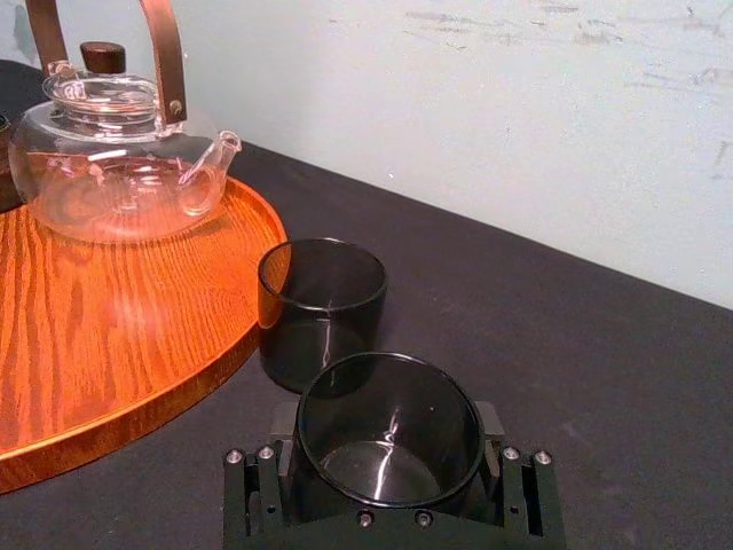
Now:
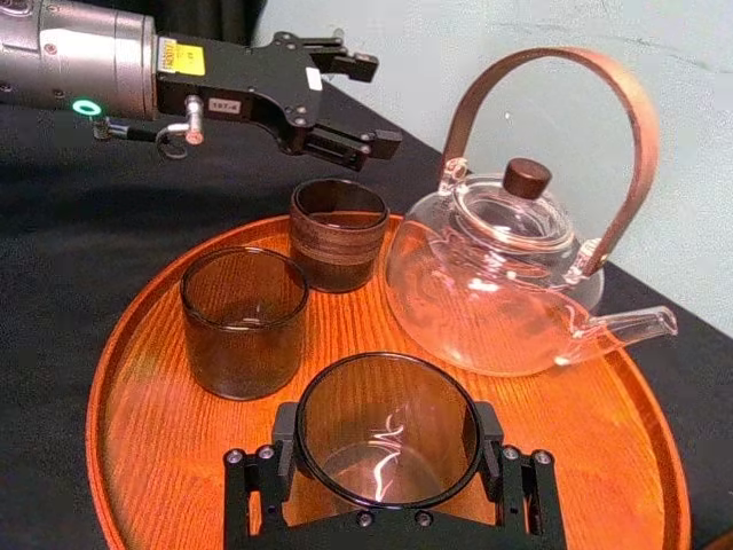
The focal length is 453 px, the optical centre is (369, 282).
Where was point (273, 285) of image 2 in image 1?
out of view
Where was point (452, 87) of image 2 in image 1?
[138, 41]
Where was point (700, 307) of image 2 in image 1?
[366, 174]
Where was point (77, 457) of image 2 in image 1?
out of view
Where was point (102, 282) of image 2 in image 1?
out of view
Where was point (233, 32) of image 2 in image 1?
out of view
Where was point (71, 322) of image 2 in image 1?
out of view
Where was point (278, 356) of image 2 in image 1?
out of view
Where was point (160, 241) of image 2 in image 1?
out of view
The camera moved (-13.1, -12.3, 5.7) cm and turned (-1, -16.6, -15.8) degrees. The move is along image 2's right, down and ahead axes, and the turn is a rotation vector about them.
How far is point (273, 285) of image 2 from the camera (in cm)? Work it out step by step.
Same point in image 1: out of view, so can't triangulate
Depth by eye ≈ 27.9 cm
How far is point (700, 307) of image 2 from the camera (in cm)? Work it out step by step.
Same point in image 1: (366, 174)
Lens distortion: small
With the camera's turn undone = (366, 174) rotated by (1, 16.6, 15.8) degrees = (532, 182)
Parallax in x = 532 - 700 = -168 px
Pixels from centre = 532 - 369 = 163 px
Depth = (focal length × move right - pixels from centre × move ahead) / parallax = (453 × (-13.1) - 163 × 5.7) / (-168) = (-5934.3 - 929.1) / (-168) = -6863.4 / (-168) = 40.9 cm
